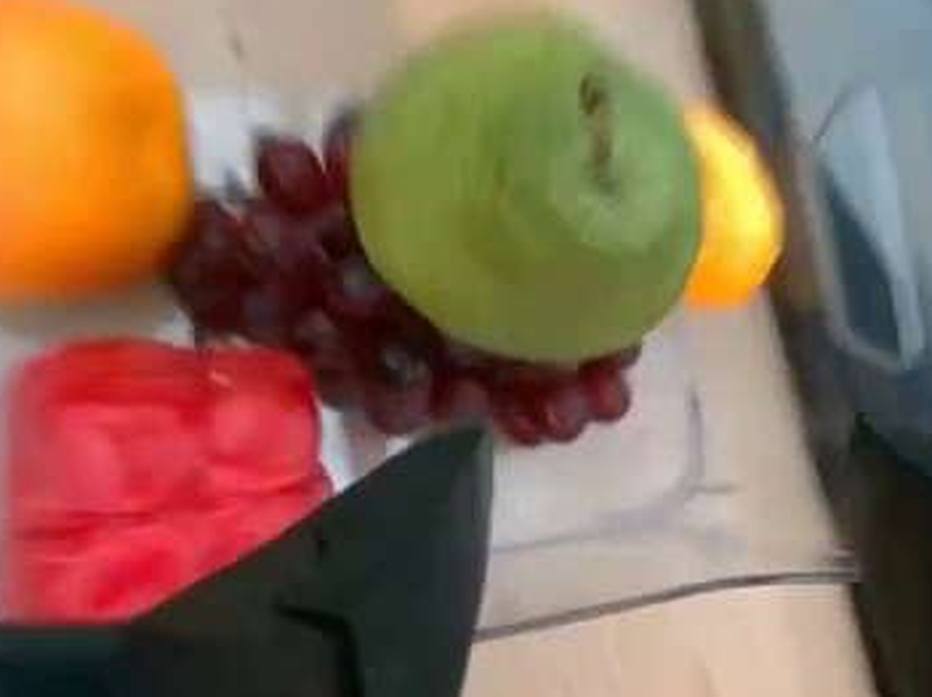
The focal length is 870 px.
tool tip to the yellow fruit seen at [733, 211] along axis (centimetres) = 13
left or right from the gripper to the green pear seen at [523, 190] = left
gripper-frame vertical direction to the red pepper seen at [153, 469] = down
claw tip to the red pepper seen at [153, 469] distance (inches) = 4
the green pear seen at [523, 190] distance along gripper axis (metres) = 0.06
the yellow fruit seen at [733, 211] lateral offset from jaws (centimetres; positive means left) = -3
